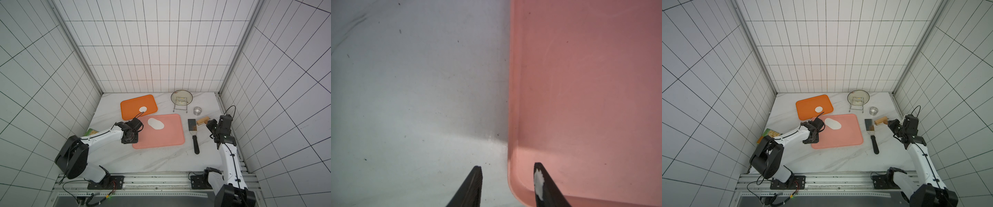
Query: Checking alignment with the flat pink plastic tray at column 581, row 89: does the arm go left or right?
Result: Right
Query: Depth estimate for the flat pink plastic tray at column 581, row 89, please.
Result: 10.2 cm
Query: If I want the jaws centered on the flat pink plastic tray at column 581, row 89 vertically in the wrist view, how far up or down do I go?
Result: Up 5.2 cm
